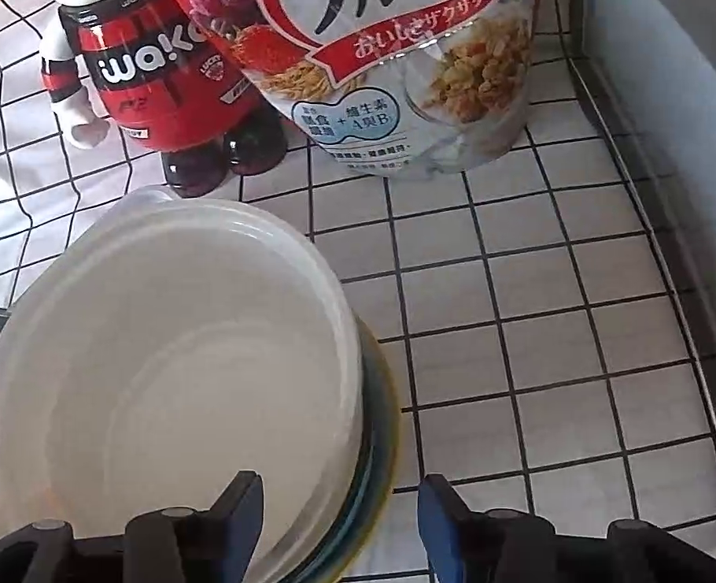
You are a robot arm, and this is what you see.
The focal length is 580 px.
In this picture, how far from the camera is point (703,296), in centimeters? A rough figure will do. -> 23 centimeters
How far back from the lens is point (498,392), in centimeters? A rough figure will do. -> 27 centimeters
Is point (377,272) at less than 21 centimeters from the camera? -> No
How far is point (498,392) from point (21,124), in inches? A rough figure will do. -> 15 inches
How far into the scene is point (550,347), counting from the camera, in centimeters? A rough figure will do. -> 28 centimeters
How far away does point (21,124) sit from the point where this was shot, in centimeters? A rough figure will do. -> 39 centimeters
